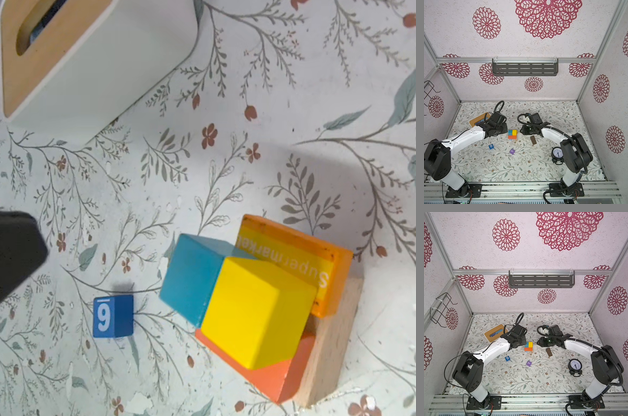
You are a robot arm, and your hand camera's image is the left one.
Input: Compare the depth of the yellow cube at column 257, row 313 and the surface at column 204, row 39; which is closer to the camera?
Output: The yellow cube at column 257, row 313.
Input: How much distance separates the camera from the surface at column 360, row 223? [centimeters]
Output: 17.7 cm.
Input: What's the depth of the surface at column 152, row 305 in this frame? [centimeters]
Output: 29.5 cm.
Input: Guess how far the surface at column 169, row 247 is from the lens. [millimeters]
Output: 288 mm.
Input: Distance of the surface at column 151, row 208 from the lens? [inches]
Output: 12.3 in.
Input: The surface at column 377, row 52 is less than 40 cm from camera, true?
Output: Yep.
